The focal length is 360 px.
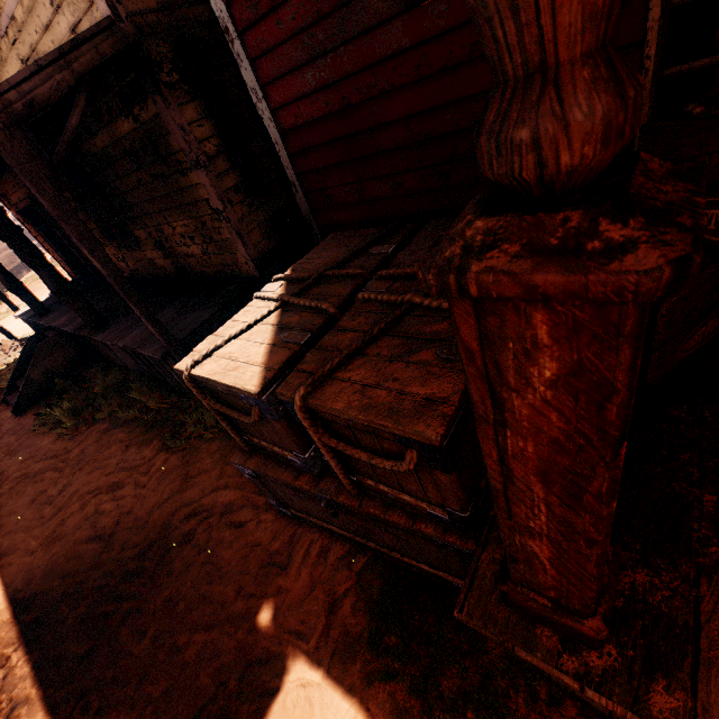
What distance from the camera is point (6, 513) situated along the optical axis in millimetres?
5031

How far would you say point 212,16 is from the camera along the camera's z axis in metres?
4.73

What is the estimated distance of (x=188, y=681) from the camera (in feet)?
8.79

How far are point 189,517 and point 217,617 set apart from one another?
1.21m

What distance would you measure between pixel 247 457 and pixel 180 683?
1690 mm

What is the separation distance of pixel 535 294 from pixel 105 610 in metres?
4.58

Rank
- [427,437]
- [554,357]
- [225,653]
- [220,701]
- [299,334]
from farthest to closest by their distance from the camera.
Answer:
[225,653]
[220,701]
[299,334]
[427,437]
[554,357]

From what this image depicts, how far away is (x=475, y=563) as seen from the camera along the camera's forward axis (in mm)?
1733

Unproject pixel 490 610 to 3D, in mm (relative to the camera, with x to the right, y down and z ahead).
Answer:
(575, 1102, 1578)

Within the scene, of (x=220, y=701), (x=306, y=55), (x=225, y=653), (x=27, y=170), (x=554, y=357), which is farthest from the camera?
(x=27, y=170)

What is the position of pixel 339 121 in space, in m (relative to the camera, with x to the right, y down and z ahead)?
(-0.19, -2.30, 3.48)

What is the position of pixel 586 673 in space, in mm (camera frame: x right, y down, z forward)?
(844, 1164, 1333)

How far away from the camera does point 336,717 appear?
7.34 feet

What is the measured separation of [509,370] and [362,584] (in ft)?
8.91

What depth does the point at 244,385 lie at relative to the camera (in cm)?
209

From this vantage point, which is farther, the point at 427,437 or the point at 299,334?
the point at 299,334

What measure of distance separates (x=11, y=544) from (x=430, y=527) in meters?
5.55

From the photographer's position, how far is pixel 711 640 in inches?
50.5

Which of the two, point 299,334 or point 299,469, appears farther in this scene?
point 299,469

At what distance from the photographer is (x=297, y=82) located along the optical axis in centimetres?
344

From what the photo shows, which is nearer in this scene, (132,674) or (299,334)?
(299,334)

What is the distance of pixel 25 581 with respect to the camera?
3.96 metres

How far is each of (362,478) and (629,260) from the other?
6.59 feet
